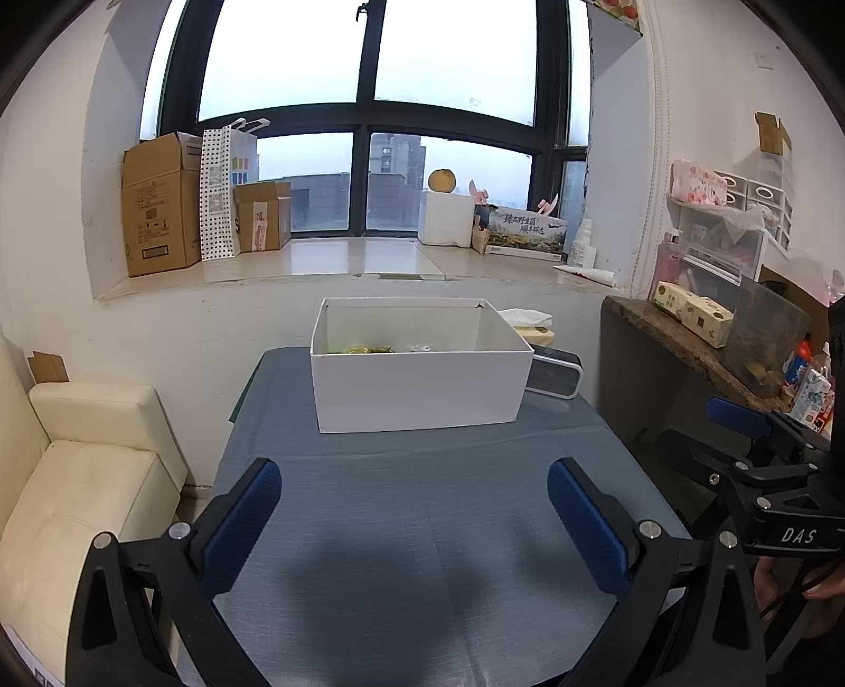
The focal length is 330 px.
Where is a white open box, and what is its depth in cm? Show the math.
Pixel: (416, 388)
Edges: (310, 366), (532, 358)
Apparent size = sqrt((532 - 310)^2 + (366 - 358)^2) = 222 px
Real size ≈ 27.9 cm
Distance = focal length * real size / apparent size = 330 * 27.9 / 222 = 41.5 cm
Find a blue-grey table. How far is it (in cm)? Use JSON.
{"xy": [422, 528], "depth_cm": 30.6}
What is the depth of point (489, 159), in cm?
105.8
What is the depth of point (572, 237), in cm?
101.2
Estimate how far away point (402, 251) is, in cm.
88.5
